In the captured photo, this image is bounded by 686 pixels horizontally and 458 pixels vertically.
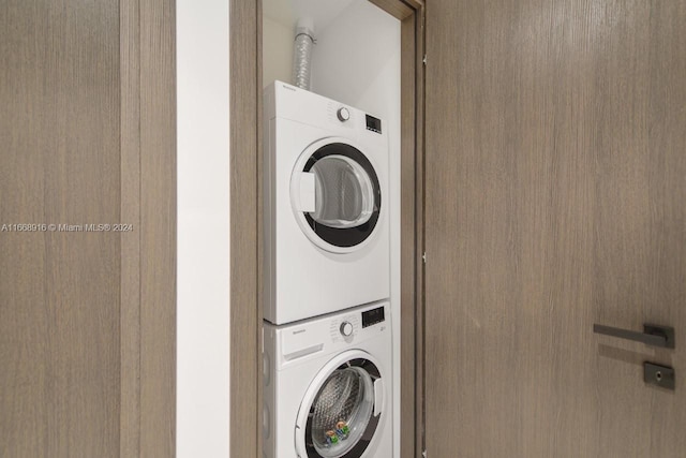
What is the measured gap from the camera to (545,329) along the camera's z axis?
0.99 m

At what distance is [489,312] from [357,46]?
137 cm

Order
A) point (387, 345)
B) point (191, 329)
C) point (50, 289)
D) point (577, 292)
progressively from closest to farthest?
point (50, 289), point (191, 329), point (577, 292), point (387, 345)

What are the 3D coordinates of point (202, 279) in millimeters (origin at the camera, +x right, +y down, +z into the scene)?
(-361, 129, 778)

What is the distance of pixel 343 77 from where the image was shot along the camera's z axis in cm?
160

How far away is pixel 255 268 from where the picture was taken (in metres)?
0.87

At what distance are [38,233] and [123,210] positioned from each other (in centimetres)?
15

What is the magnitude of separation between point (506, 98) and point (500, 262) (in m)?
0.57

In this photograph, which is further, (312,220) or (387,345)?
(387,345)

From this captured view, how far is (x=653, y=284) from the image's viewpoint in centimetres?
80

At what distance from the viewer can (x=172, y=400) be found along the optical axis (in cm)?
74

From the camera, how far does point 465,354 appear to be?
1.18 metres

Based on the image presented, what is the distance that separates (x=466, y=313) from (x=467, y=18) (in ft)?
3.68

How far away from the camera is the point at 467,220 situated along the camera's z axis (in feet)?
3.81

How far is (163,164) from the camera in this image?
0.72 meters

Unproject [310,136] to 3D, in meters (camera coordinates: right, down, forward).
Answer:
(-0.12, -0.34, 1.11)

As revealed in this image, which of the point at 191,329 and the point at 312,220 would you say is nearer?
the point at 191,329

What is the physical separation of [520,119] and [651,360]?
2.57ft

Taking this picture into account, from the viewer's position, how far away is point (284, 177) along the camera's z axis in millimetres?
1039

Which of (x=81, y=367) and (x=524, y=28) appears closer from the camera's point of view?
(x=81, y=367)

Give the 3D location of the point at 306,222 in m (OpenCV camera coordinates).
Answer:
(-0.13, -0.02, 1.08)

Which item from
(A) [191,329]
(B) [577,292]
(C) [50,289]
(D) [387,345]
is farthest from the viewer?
(D) [387,345]

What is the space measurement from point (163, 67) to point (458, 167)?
100cm
